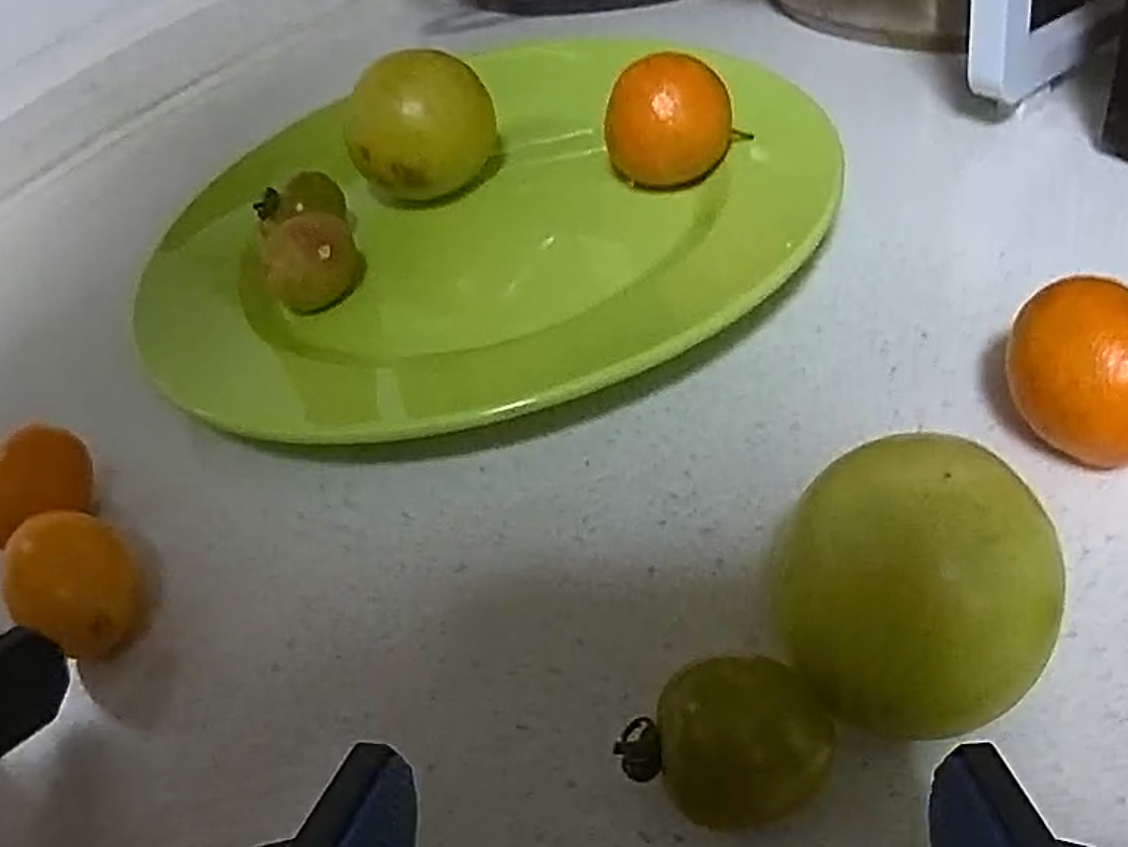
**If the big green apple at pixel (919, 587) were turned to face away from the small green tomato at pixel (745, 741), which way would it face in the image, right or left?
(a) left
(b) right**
b

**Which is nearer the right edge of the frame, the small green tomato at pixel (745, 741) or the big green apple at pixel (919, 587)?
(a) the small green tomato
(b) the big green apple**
b

